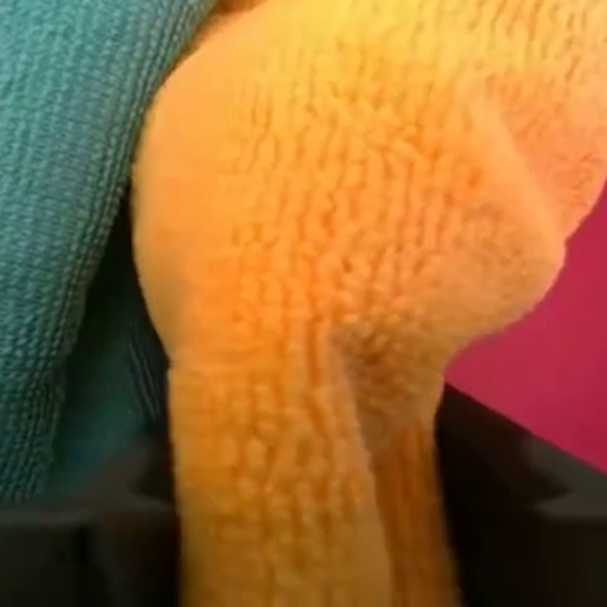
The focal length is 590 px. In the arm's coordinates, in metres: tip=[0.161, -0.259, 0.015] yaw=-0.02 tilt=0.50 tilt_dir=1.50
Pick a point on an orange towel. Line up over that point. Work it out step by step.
Orange towel: pixel (361, 266)
Going straight down, the gripper lands at: (322, 386)
Offset right in the picture: about 0.000 m
Offset up in the picture: about 0.015 m
Picture right, in the arm's axes = (cos(yaw), sin(yaw)) = (cos(-0.02), sin(-0.02)) = (1.000, -0.020)
Picture up, in the arm's axes = (-sin(yaw), cos(yaw)) = (0.020, 1.000)
Move = offset right * picture right + offset up * picture up = 0.000 * (1.000, -0.020) + 0.015 * (0.020, 1.000) = (0.000, 0.015) m
New position = tip + move = (0.161, -0.259) + (0.000, 0.015) = (0.161, -0.244) m
Length of the move = sqrt(0.000^2 + 0.015^2) = 0.015 m
Lined up to begin with (within 0.02 m)? 0.015 < 0.02, so yes
